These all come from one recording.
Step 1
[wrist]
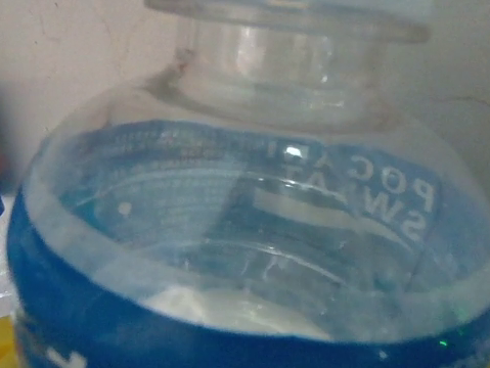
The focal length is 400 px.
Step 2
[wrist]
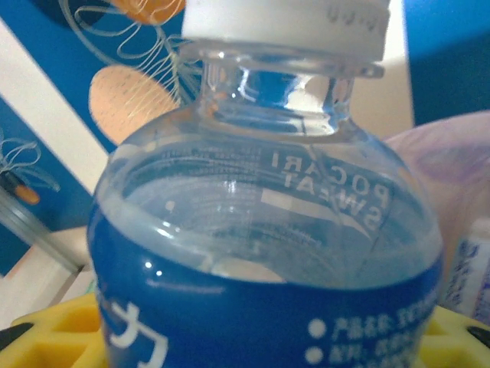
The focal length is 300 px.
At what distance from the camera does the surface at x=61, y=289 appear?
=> approx. 856 mm
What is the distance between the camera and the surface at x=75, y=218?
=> approx. 770 mm
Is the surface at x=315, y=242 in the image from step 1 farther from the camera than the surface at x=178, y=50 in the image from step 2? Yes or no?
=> no
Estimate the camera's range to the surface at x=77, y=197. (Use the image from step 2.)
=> approx. 710 mm
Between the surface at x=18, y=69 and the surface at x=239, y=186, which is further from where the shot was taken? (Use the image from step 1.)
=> the surface at x=18, y=69
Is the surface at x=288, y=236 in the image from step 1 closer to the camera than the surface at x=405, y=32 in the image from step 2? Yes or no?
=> yes
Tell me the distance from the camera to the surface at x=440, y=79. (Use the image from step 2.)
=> approx. 389 mm
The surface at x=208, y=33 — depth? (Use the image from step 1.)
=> approx. 84 mm
